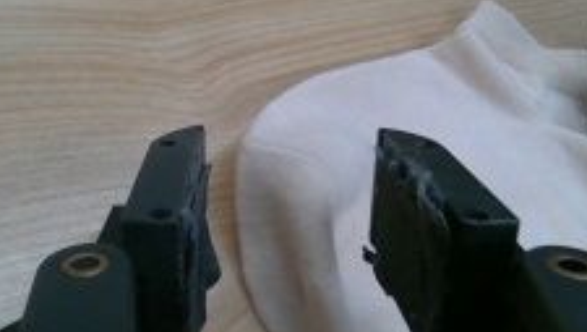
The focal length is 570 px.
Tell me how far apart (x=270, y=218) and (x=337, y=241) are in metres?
0.016

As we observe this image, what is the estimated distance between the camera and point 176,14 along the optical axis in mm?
147

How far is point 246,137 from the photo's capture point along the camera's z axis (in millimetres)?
138

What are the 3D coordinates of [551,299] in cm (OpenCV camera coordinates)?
(2.8, 1.5, 6.6)

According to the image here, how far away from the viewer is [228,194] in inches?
5.13

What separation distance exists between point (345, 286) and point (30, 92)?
3.15 inches

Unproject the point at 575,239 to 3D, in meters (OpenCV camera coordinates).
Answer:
(0.088, 0.023, 0.188)

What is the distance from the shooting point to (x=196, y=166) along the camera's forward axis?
90mm

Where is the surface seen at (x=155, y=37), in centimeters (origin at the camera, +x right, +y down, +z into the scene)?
(-3.5, -3.2, 14.0)

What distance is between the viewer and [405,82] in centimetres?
17.9

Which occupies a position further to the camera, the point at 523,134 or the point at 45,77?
the point at 523,134

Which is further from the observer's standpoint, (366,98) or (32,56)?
(366,98)

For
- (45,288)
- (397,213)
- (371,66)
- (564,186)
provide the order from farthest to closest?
1. (564,186)
2. (371,66)
3. (397,213)
4. (45,288)

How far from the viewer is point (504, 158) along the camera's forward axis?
188 millimetres

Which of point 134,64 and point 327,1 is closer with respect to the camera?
point 134,64

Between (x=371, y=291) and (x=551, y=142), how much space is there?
115mm

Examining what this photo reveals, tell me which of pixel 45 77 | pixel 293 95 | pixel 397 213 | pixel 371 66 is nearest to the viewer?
pixel 397 213

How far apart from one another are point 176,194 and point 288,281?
5.6cm

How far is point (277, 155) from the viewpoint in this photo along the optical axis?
134 millimetres

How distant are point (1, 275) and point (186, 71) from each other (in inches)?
2.62

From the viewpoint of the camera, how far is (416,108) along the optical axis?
177 mm

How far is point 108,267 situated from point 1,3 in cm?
8.4

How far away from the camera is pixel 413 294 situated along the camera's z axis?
0.289ft
